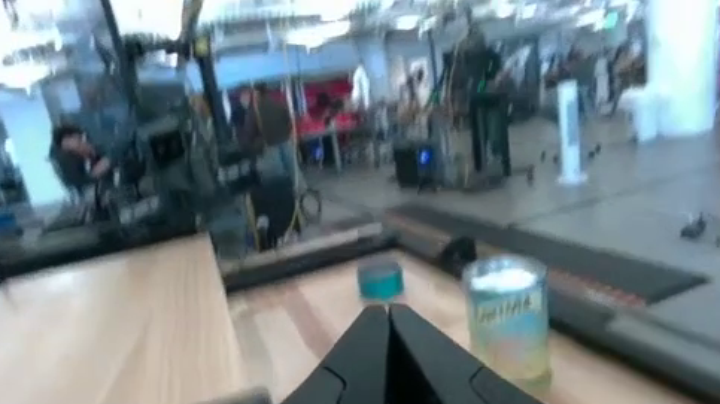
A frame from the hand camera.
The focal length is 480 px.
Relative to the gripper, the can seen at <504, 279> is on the right.
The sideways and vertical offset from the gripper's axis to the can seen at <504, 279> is 12.9 cm right and 11.8 cm down.
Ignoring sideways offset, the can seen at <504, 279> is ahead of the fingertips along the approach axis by 27.8 cm.
